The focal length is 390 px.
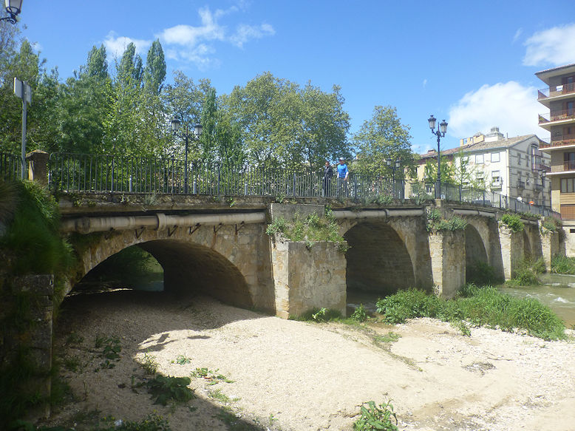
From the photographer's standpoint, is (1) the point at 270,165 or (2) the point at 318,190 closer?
(2) the point at 318,190

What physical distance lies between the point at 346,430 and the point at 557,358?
23.4 feet

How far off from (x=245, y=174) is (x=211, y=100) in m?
20.6

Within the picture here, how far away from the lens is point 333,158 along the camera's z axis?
3084 centimetres

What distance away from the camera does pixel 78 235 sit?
307 inches

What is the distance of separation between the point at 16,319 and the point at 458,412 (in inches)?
273

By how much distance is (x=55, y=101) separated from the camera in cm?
1638

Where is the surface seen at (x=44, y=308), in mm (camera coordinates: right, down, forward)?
(-3176, 1218, 5133)

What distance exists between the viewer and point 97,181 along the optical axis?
10602 mm

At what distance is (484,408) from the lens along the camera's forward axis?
23.1ft

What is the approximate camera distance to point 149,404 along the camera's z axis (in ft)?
18.7

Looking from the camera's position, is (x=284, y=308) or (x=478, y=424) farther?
(x=284, y=308)

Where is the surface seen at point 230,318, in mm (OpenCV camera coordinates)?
(-1518, 2723, 10398)

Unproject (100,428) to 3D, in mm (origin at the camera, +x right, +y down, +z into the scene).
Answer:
(-2341, 2670, 4922)

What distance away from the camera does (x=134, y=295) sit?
12.8 m

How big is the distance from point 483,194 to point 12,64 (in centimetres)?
2480

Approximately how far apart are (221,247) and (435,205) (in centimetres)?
1077

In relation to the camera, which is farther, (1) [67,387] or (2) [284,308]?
(2) [284,308]

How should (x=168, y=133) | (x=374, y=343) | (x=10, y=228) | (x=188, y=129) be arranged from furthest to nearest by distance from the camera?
(x=188, y=129) → (x=168, y=133) → (x=374, y=343) → (x=10, y=228)

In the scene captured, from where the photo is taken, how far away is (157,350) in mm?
7844

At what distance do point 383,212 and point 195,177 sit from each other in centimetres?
790

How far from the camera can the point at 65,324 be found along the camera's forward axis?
8562mm

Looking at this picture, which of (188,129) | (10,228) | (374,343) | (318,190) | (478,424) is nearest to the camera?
(10,228)
